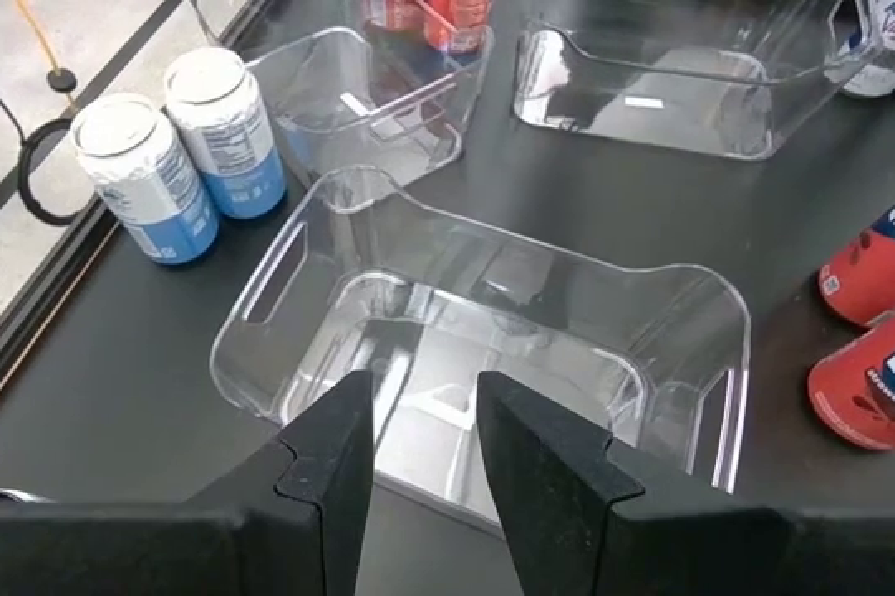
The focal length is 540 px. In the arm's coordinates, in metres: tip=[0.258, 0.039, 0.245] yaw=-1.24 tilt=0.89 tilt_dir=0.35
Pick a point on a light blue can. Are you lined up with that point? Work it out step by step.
Light blue can: pixel (216, 106)
Spot straight below the gripper: (413, 549)
Gap right in the image ≈ -0.126 m
Gap up in the image ≈ 0.254 m
Image right, in the arm's axes = (cos(yaw), sin(yaw)) = (cos(-1.24), sin(-1.24)) = (0.325, -0.946)
Image up, in the arm's axes = (-sin(yaw), cos(yaw)) = (0.946, 0.325)
Move = gap right × image right + gap up × image up = -0.126 × (0.325, -0.946) + 0.254 × (0.946, 0.325) = (0.199, 0.202) m
Goal = tip + move = (0.258, 0.039) + (0.199, 0.202) = (0.457, 0.241) m
Distance to move = √(0.199² + 0.202²) = 0.284 m
Lined up (within 0.02 m)? 0.284 ≥ 0.02, so no
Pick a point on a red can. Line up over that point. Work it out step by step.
Red can: pixel (864, 280)
Spot straight below the gripper: (413, 549)
Gap right in the image ≈ 0.306 m
Gap up in the image ≈ 0.158 m
Image right, in the arm's axes = (cos(yaw), sin(yaw)) = (cos(-1.24), sin(-1.24)) = (0.325, -0.946)
Image up, in the arm's axes = (-sin(yaw), cos(yaw)) = (0.946, 0.325)
Move = gap right × image right + gap up × image up = 0.306 × (0.325, -0.946) + 0.158 × (0.946, 0.325) = (0.249, -0.238) m
Goal = tip + move = (0.258, 0.039) + (0.249, -0.238) = (0.507, -0.199) m
Distance to move = √(0.249² + (-0.238)²) = 0.344 m
Lined up to begin with (within 0.02 m)? 0.344 ≥ 0.02, so no
